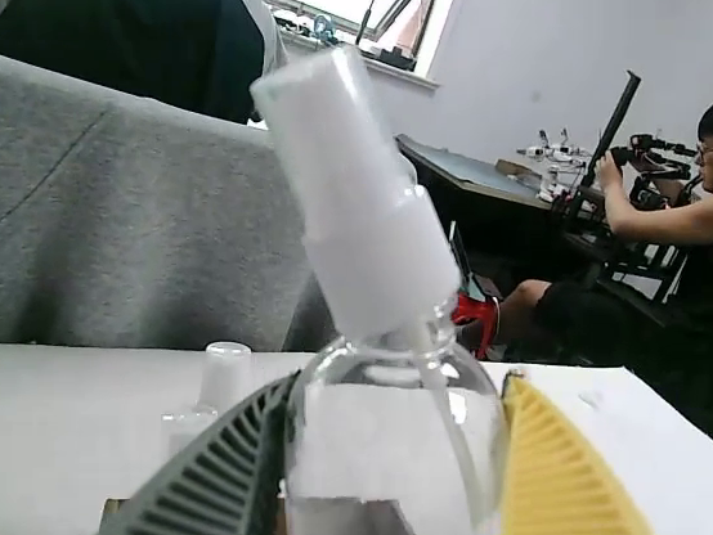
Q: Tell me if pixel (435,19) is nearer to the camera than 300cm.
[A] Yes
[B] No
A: A
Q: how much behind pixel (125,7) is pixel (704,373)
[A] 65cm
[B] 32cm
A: A
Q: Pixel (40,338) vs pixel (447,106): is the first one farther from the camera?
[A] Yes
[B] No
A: B
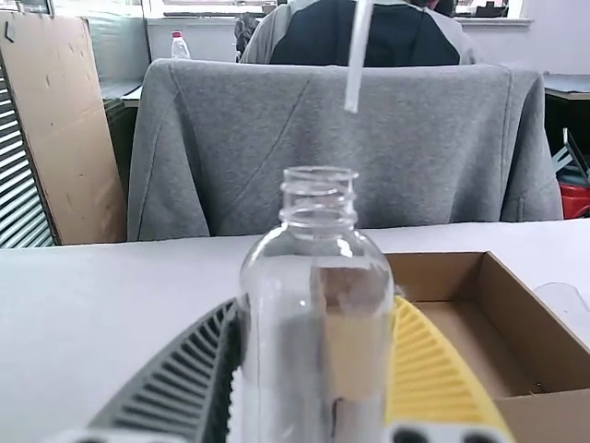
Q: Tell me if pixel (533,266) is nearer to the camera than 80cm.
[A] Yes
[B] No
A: A
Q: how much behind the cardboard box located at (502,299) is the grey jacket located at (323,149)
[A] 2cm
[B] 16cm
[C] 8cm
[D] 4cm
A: B
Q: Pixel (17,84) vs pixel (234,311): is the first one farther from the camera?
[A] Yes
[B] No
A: A
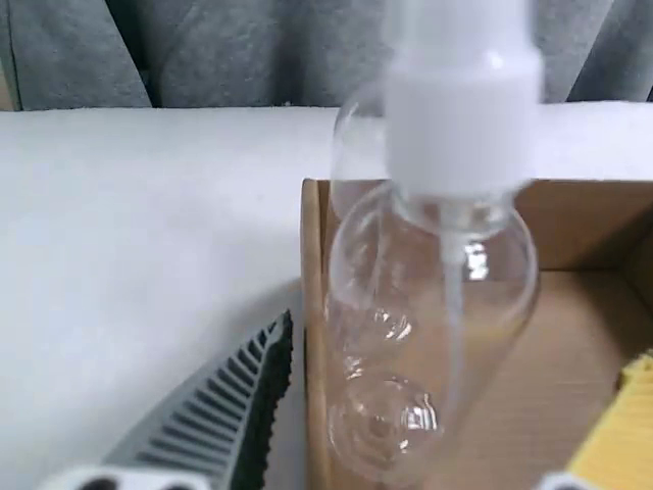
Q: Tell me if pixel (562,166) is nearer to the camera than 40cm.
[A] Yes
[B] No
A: A
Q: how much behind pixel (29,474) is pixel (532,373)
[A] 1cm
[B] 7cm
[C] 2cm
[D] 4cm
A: D
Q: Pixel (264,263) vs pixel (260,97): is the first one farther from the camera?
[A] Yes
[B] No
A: B
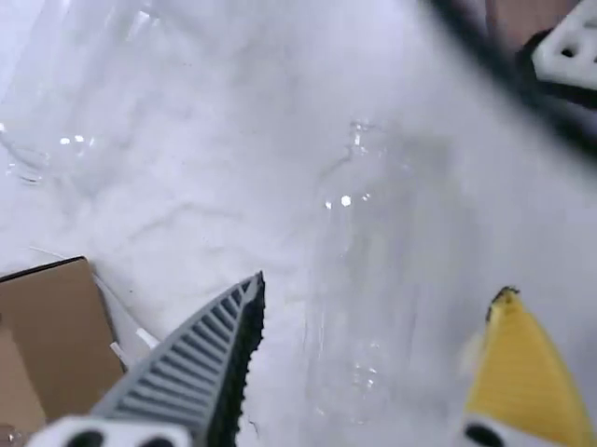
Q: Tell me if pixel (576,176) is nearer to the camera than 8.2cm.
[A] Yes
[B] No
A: B
